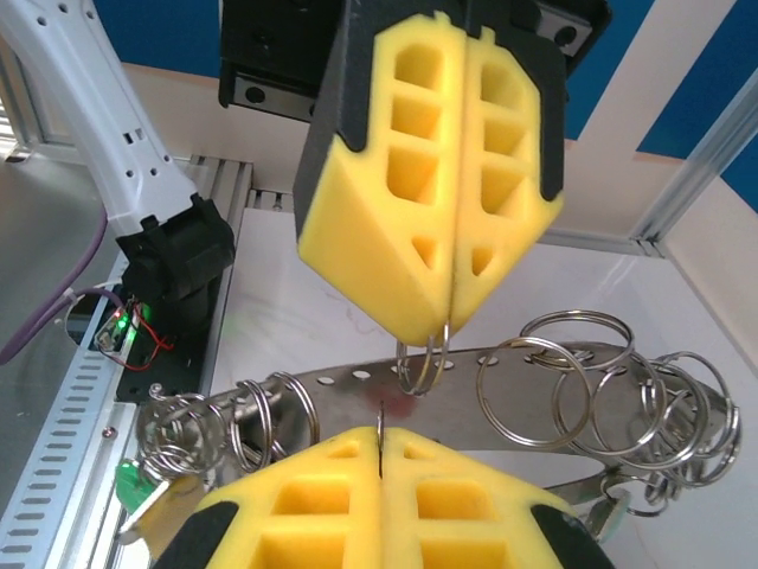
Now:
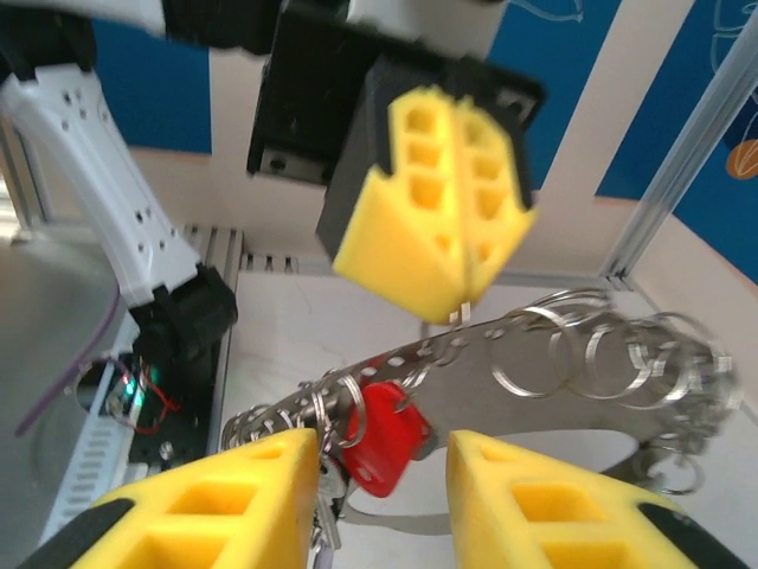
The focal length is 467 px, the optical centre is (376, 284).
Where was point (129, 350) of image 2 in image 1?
[121, 282]
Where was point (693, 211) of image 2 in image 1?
[744, 176]
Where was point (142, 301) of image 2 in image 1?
[130, 231]
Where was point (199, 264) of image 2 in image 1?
[195, 197]
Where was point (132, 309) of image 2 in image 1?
[118, 239]
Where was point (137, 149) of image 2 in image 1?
[140, 66]
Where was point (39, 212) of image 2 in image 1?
[38, 131]
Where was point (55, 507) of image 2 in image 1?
[39, 439]
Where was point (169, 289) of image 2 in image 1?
[160, 221]
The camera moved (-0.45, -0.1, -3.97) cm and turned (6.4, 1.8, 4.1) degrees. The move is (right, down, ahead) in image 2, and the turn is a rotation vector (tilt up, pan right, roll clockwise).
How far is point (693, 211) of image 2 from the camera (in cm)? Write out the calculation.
In image 1: (744, 176)
Lens distortion: small
With the camera's turn undone = (744, 176) rotated by (-6.4, -1.8, -4.1) degrees = (707, 207)
Parallax in x = 707 − 693 = 14 px
Pixels from centre = 707 − 376 = 331 px
Depth = (focal length × move right − pixels from centre × move ahead) ÷ parallax = (467 × (-0.45) − 331 × (-3.97)) ÷ 14 = (-210.15 − (-1314.07)) ÷ 14 = 1103.92 ÷ 14 = 78.9 cm
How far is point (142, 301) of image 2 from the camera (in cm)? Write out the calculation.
In image 1: (130, 231)
Lens distortion: small
With the camera's turn undone = (130, 231) rotated by (-6.4, -1.8, -4.1) degrees = (111, 301)
Parallax in x = 111 − 142 = -31 px
Pixels from centre = 111 − 376 = -265 px
Depth = (focal length × move right − pixels from centre × move ahead) ÷ parallax = (467 × (-0.45) − (-265) × (-3.97)) ÷ (-31) = (-210.15 − 1052.05) ÷ (-31) = -1262.2 ÷ (-31) = 40.7 cm
